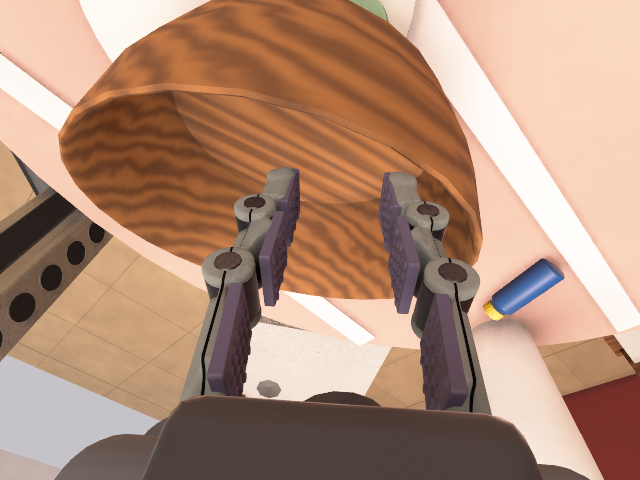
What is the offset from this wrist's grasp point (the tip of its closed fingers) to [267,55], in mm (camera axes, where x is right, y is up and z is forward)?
(-30, 67, 4)

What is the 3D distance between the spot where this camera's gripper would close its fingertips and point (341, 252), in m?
0.258

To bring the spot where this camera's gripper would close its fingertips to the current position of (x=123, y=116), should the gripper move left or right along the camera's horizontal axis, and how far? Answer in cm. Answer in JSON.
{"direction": "left", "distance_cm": 15.3}

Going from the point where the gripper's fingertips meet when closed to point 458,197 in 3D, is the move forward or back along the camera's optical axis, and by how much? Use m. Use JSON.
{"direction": "forward", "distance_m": 0.028}

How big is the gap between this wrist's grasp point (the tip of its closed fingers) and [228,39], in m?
0.092

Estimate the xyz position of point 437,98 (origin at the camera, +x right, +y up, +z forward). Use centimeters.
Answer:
(6.1, 7.4, 17.9)

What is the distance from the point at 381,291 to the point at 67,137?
0.920ft

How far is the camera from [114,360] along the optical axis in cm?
206.4

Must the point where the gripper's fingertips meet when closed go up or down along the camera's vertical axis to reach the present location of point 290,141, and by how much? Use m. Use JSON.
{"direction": "up", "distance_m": 0.081}

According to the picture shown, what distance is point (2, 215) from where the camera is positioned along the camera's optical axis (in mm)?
1435

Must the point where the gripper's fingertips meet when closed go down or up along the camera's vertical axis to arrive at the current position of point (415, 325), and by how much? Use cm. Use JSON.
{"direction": "down", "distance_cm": 3.7}

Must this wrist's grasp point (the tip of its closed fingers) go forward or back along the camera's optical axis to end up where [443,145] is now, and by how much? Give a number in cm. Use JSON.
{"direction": "forward", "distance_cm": 2.6}

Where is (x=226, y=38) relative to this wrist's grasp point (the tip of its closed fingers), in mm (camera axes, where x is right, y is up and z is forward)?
(-49, 78, 11)

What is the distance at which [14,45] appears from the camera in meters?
0.328

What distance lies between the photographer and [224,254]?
0.099m

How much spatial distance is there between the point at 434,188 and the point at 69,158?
0.272 m

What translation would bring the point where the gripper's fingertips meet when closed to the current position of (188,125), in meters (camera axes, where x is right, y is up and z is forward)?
(-0.133, 0.099, 0.186)

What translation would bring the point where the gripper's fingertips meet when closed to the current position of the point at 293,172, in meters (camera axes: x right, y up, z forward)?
(-0.019, 0.018, 0.004)

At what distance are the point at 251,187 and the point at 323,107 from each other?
0.277m

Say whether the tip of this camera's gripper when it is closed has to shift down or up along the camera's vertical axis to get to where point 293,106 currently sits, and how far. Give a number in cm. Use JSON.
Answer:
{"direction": "up", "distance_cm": 4.2}
